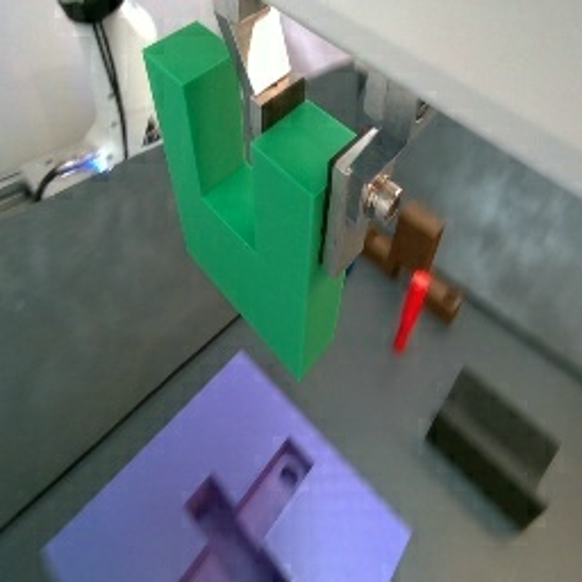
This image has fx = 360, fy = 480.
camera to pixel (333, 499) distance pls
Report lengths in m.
Close to 0.340 m.
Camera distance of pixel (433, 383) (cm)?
Its depth is about 49.0 cm.
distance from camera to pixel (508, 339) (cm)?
54.5 cm from the camera.
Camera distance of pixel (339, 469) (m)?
0.357 m.
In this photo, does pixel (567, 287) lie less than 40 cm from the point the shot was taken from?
no
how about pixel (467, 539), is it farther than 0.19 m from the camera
yes
